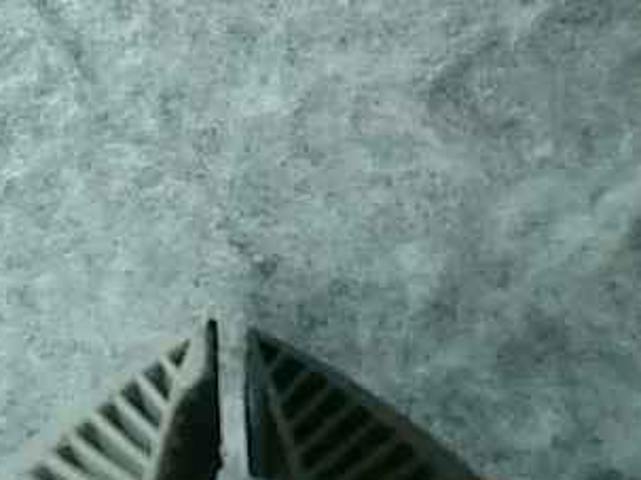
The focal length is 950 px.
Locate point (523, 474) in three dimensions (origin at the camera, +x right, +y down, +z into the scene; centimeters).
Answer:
(3.1, 3.6, 14.5)

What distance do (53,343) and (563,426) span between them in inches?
3.21

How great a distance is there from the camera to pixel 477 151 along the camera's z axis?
15.3 centimetres

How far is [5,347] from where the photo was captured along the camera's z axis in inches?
6.09

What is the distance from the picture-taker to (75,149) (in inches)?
6.26

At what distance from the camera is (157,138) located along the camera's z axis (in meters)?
0.158

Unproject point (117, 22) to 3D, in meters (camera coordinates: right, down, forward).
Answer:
(-0.034, -0.037, 0.162)

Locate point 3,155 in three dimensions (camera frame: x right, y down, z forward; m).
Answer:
(-0.053, -0.014, 0.160)

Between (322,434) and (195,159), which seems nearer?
(322,434)

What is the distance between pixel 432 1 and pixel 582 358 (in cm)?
6.3

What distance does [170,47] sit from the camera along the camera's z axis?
0.527ft

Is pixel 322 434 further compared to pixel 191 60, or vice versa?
pixel 191 60

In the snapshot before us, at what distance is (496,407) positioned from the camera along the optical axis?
14.7 centimetres

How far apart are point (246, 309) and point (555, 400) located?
0.050 meters

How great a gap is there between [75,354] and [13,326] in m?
0.011

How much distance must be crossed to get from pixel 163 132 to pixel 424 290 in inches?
1.98

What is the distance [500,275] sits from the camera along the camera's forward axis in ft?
0.494

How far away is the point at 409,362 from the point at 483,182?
31 millimetres

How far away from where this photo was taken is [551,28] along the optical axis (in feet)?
0.512

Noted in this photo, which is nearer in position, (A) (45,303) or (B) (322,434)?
(B) (322,434)

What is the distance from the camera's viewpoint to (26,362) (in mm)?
154
